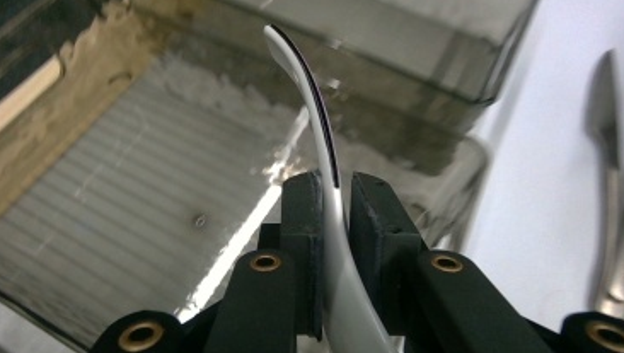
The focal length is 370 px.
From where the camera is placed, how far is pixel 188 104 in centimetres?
26.9

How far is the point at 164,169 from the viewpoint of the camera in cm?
24.3

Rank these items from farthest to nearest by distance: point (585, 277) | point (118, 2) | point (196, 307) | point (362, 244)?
point (118, 2)
point (585, 277)
point (196, 307)
point (362, 244)

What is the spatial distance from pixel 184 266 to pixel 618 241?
0.873 feet

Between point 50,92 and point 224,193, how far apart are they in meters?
0.133

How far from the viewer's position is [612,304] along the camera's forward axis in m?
0.216

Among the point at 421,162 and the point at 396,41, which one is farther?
the point at 396,41

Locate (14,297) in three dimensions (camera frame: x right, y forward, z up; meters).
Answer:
(-0.168, 0.202, -0.069)

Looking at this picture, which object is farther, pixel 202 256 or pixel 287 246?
pixel 202 256

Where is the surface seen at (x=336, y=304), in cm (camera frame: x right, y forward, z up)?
(0.5, 8.1, -2.8)

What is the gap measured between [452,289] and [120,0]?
0.924 ft

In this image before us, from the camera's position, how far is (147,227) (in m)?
0.224

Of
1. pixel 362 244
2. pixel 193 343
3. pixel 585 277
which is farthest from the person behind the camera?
pixel 585 277

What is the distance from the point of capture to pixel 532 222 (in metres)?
0.241

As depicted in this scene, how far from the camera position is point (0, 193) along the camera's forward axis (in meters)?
0.225

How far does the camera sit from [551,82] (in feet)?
0.976

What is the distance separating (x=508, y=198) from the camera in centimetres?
24.9

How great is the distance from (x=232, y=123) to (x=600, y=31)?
324 mm

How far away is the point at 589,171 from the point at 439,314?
0.266 meters

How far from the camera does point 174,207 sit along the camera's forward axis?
231 mm

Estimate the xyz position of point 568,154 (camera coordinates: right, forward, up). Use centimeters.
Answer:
(18.2, 26.7, 1.6)

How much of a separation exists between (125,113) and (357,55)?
0.567ft
